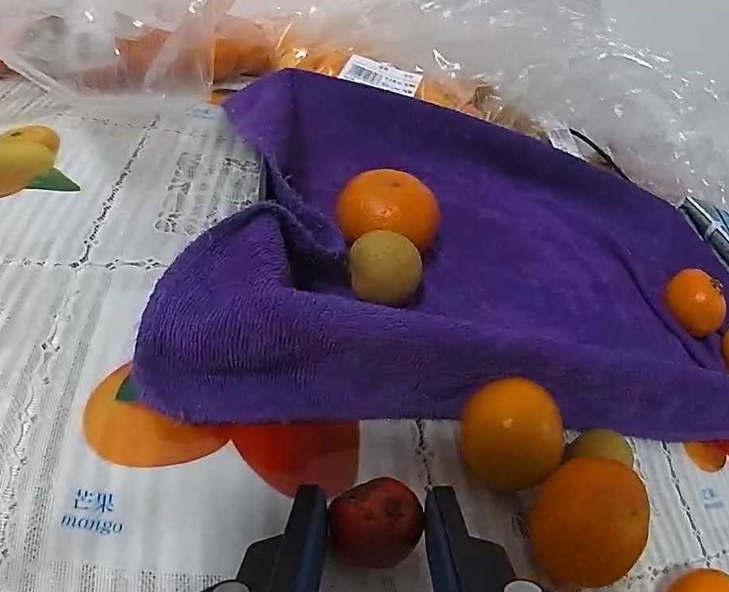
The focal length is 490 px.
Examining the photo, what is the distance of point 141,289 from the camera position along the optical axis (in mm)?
160

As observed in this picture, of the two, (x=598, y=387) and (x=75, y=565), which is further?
(x=598, y=387)

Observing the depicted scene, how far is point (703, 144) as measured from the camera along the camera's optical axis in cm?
49.2

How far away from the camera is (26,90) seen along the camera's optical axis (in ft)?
0.83

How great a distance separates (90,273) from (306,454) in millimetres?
103

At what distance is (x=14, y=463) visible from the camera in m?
0.10

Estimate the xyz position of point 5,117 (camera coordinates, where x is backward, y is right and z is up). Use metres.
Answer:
(-0.222, -0.210, 0.116)

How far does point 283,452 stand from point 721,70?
2.115 ft

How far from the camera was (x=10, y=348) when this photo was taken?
0.13m

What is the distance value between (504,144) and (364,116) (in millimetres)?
98

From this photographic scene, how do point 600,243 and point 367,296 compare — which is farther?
point 600,243

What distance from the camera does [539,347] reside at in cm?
14.4

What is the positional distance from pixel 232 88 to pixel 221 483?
0.30 metres

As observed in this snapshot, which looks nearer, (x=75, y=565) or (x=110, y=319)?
(x=75, y=565)

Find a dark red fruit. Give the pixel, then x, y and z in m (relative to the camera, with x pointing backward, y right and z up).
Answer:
(375, 521), at (-0.104, 0.002, -0.051)

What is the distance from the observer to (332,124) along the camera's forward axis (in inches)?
10.65

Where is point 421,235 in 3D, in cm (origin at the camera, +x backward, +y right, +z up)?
(-19.3, 2.2, 2.4)

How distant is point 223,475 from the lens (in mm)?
121
